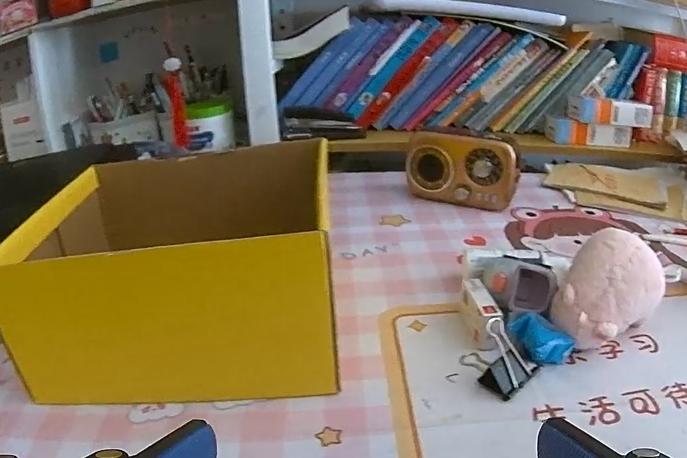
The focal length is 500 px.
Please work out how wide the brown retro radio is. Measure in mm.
88 mm
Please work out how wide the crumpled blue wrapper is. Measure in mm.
32 mm
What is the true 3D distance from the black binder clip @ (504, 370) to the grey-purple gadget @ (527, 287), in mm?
78 mm
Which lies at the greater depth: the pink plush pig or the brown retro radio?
The brown retro radio
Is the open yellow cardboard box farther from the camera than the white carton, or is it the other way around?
The white carton
